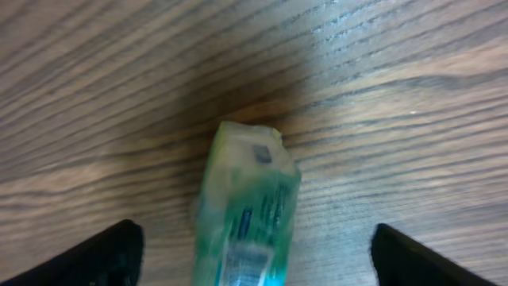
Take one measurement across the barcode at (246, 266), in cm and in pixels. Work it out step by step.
Real span ~ 1.3 cm
Endpoints: (224, 263), (266, 269)
Apparent span = sqrt((266 - 224)**2 + (269 - 263)**2) = 42 px
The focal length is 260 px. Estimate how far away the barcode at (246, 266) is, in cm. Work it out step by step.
Depth = focal length * real span / apparent span = 260 * 1.3 / 42 = 8.0 cm
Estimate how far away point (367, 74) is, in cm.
10.6
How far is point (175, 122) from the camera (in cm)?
11.9
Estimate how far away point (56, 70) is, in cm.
11.7
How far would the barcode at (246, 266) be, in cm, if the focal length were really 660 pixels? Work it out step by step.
Depth = focal length * real span / apparent span = 660 * 1.3 / 42 = 20.4 cm
